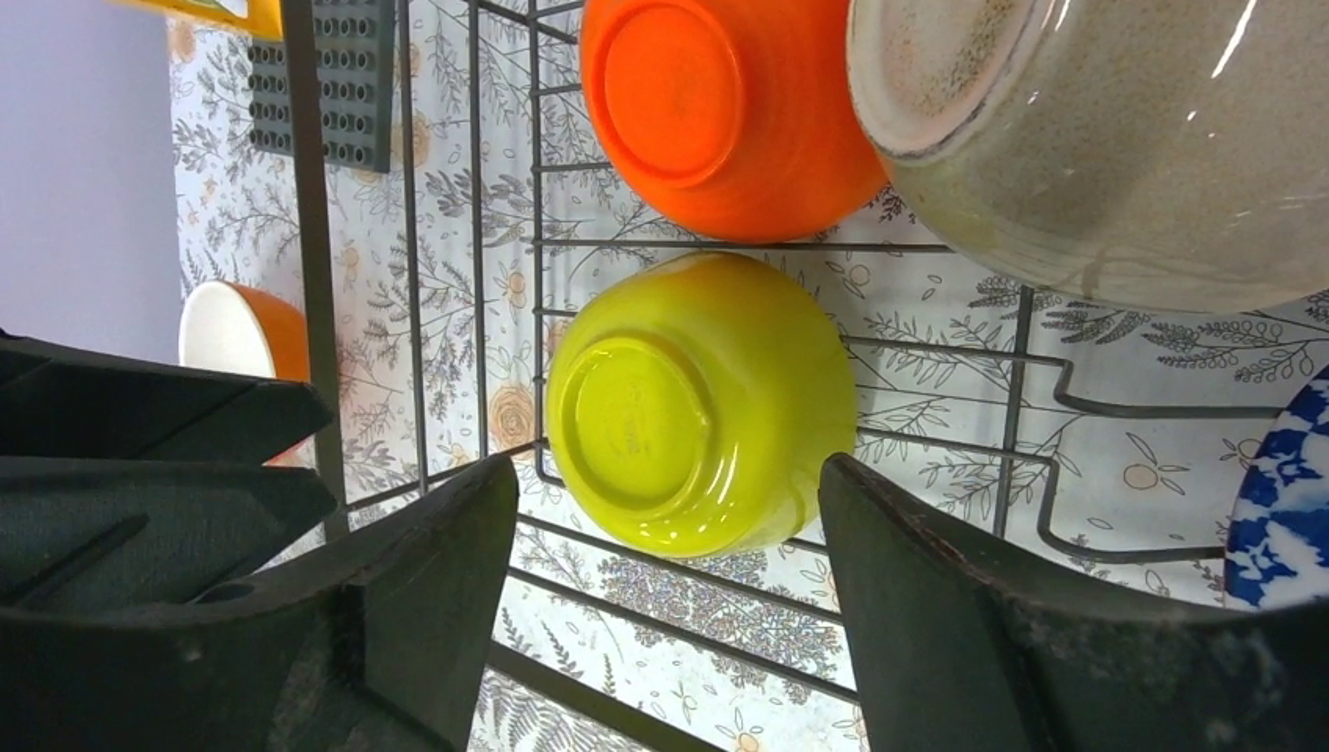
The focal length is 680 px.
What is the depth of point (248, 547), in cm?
14.8
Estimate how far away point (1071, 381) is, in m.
0.21
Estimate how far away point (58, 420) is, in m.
0.18
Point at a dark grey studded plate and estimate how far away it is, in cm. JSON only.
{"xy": [348, 126], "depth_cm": 36.6}
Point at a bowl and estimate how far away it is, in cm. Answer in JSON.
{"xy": [704, 403], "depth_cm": 19.9}
